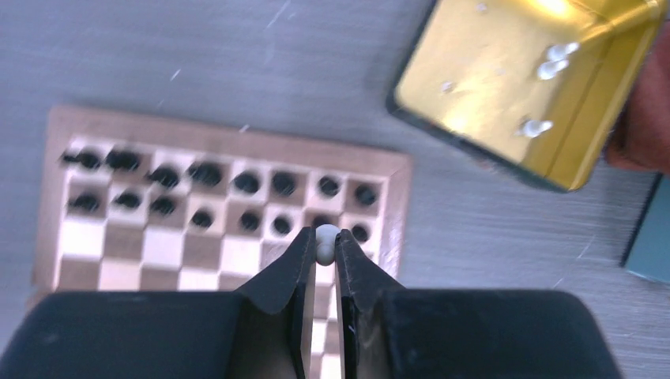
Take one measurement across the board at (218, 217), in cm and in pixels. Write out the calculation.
Physical span ≈ 28.4 cm
Edge pixels: (41, 201), (402, 235)
Span in the image = √((402 − 41)² + (235 − 201)²) = 363 px
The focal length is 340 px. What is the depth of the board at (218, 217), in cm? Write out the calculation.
Distance from the camera = focal length × physical span ÷ span in the image = 340 × 28.4 ÷ 363 = 26.6 cm
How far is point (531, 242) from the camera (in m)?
0.319
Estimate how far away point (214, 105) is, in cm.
29.1
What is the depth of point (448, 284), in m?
0.315
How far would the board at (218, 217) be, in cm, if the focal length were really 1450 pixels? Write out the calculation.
Distance from the camera = focal length × physical span ÷ span in the image = 1450 × 28.4 ÷ 363 = 113.4 cm
